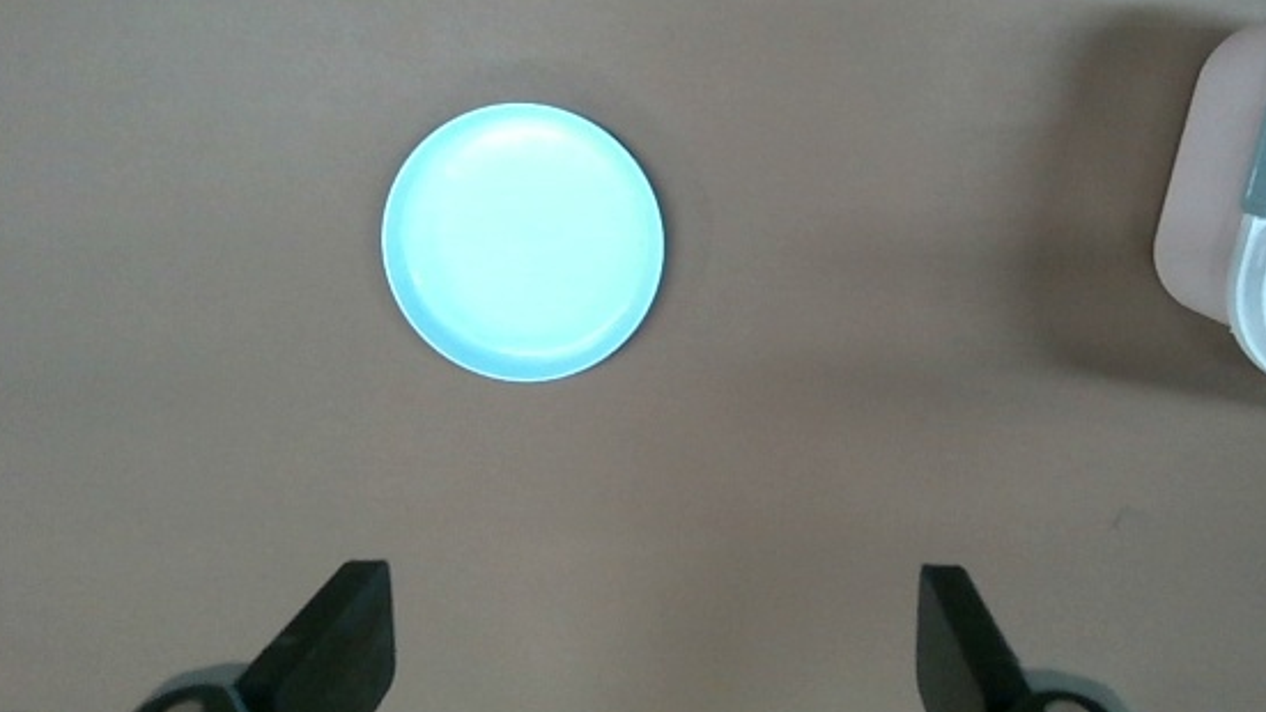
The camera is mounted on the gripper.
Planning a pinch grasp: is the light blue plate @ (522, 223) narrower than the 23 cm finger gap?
Yes.
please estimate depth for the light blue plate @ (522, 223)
The depth is 60.0 cm.
